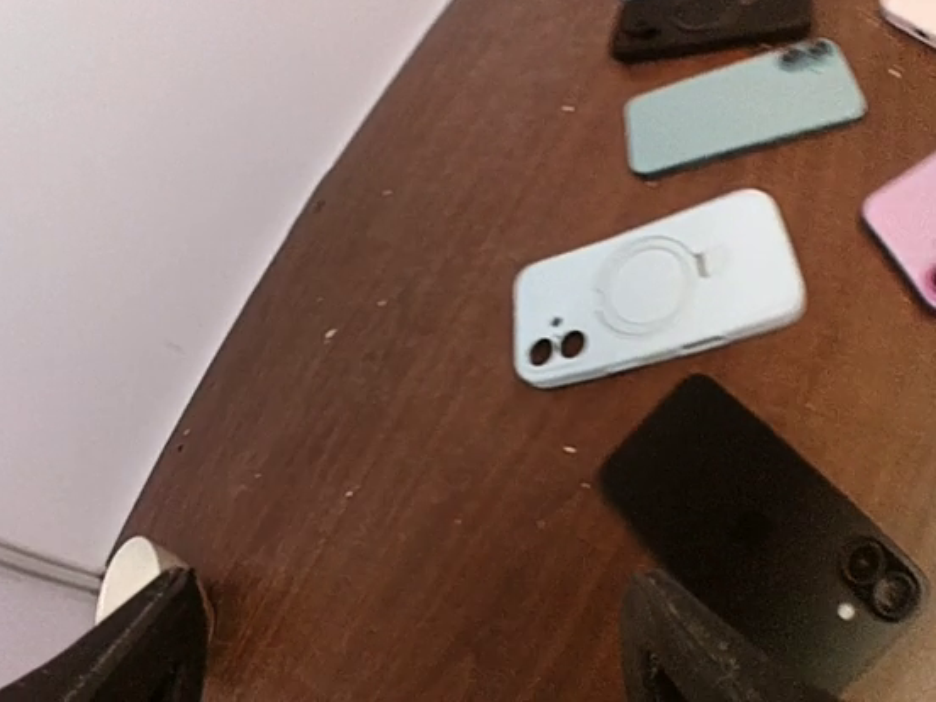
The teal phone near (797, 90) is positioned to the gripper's right.
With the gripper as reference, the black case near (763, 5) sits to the right.
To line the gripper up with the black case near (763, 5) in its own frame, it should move 23 centimetres to the right and 15 centimetres up.
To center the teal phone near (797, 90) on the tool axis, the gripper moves 21 centimetres to the right and 10 centimetres up.
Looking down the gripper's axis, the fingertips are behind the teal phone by 22 centimetres.
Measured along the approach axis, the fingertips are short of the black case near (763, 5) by 29 centimetres.
